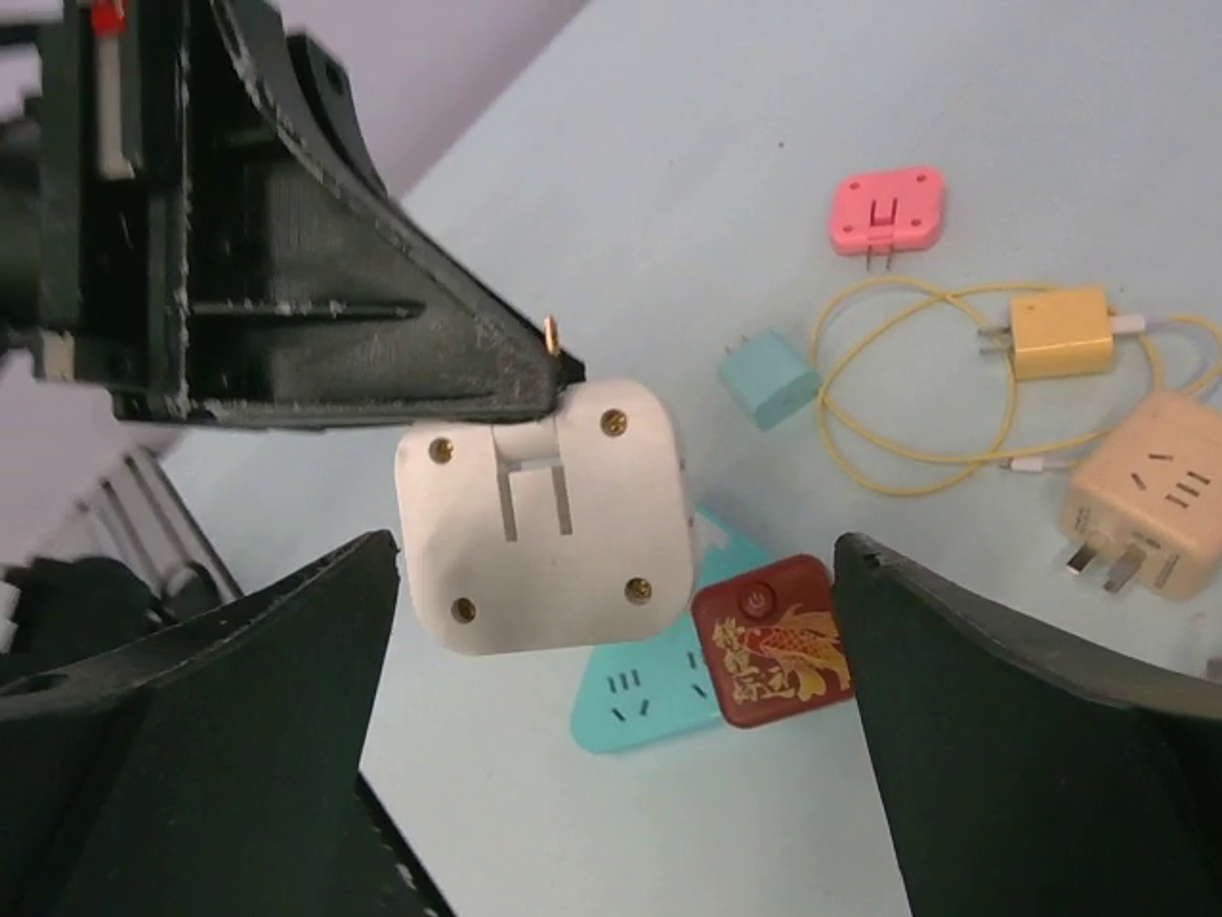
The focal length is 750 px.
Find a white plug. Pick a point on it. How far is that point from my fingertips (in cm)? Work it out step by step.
Where the fingertips would meet: pixel (613, 548), depth ≈ 14.9 cm
White plug: pixel (541, 512), depth ≈ 16.2 cm
Ahead = object depth - fingertip depth = 16.2 - 14.9 = 1.3 cm
Right of the fingertips ≈ -1.6 cm
Down from the fingertips ≈ -0.6 cm
Total distance = √(ahead² + right² + down²) = √(1.3² + (-1.6)² + (-0.6)²) = 2.1 cm
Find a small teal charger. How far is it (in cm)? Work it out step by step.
Location: (768, 377)
Edge pixels: (741, 343), (797, 411)
Apparent size = √((797 - 741)² + (411 - 343)²) = 88 px
Real size ≈ 5.1 cm
Depth = focal length · real size / apparent size = 750 · 5.1 / 88 = 43.5 cm
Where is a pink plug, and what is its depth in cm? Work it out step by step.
Location: (888, 207)
Edge pixels: (831, 216), (944, 206)
Apparent size = √((944 - 831)² + (216 - 206)²) = 113 px
Real size ≈ 6.5 cm
Depth = focal length · real size / apparent size = 750 · 6.5 / 113 = 43.1 cm
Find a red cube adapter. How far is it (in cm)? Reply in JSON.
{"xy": [774, 640], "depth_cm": 28.3}
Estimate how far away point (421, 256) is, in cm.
16.1
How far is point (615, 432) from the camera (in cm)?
16.1
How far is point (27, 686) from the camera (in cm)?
7.7
